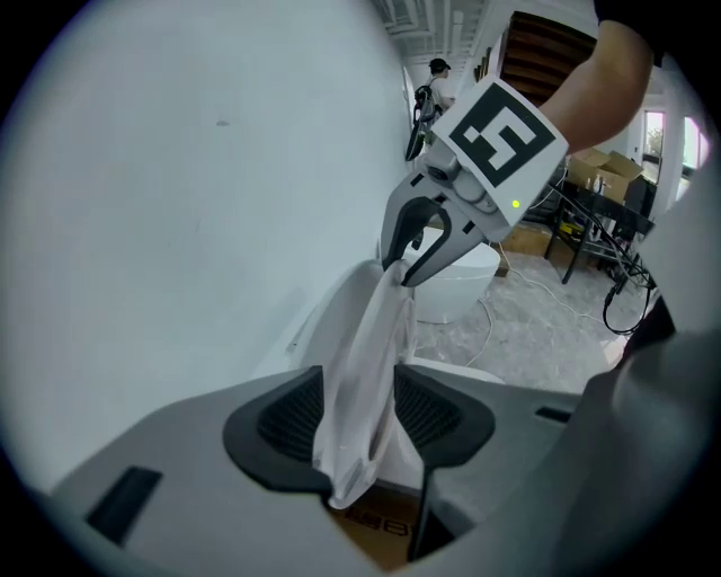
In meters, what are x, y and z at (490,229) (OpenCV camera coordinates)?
(0.109, -0.048, 0.117)

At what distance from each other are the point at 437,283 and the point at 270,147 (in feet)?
2.783

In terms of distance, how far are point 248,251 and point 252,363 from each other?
9.24 inches

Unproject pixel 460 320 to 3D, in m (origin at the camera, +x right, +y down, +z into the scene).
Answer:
(0.676, 0.227, 1.039)

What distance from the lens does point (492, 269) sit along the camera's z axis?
74.8cm

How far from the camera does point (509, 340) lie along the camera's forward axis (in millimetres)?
839

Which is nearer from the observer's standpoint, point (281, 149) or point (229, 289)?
point (229, 289)

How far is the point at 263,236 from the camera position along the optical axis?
12.39 inches

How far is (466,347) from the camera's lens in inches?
34.84

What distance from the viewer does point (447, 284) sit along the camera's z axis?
31.97 inches

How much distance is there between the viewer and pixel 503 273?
1.257 m

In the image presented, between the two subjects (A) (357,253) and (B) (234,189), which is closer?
(B) (234,189)

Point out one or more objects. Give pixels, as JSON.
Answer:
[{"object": "raised toilet seat", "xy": [370, 338]}]

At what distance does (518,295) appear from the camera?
3.535 feet

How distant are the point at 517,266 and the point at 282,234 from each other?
1990mm

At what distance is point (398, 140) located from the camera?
4.300 feet

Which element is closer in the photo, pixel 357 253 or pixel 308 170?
pixel 308 170

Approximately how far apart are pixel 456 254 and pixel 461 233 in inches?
0.74
